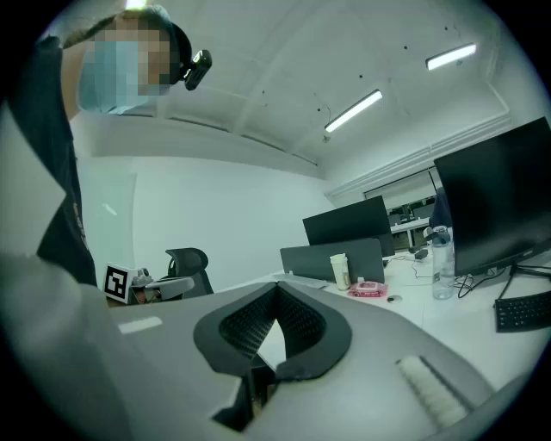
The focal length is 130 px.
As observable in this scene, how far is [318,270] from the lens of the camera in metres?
0.819

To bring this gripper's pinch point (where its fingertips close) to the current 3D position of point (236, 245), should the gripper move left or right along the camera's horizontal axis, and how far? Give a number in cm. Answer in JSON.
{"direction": "left", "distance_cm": 60.2}

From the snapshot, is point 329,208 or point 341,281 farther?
point 329,208

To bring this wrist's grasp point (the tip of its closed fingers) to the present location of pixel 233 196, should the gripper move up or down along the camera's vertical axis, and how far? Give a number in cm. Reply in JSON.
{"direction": "up", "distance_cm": 40.2}

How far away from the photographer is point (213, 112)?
2011 mm

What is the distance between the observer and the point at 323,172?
3.830 metres

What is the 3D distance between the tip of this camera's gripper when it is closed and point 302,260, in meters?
0.891

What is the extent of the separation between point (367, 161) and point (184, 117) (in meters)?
4.207

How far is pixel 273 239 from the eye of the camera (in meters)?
2.171

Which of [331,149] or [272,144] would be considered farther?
[331,149]

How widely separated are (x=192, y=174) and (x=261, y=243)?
1.536 meters

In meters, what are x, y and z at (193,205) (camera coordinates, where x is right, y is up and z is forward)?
(-1.191, 0.183, 1.627)

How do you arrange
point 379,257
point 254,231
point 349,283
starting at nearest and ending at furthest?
1. point 379,257
2. point 349,283
3. point 254,231

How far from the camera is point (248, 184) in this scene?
7.369 feet

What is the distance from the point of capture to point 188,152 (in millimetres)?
1808

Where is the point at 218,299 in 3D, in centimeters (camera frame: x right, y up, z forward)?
(-4.0, -5.4, 7.4)

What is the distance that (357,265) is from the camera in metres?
0.606

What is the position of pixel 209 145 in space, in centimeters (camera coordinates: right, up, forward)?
(-128.0, 136.8, 207.0)

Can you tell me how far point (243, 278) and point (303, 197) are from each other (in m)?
2.126

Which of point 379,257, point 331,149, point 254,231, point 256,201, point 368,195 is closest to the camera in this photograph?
point 379,257

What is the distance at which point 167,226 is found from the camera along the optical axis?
1.363m

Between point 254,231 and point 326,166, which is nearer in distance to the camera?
point 254,231

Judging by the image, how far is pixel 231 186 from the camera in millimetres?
2044

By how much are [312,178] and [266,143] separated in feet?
4.977

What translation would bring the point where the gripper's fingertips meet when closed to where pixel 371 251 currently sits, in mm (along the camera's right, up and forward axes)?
(464, -111, 442)

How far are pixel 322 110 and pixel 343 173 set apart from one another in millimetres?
1737

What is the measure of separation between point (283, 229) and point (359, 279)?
180.3cm
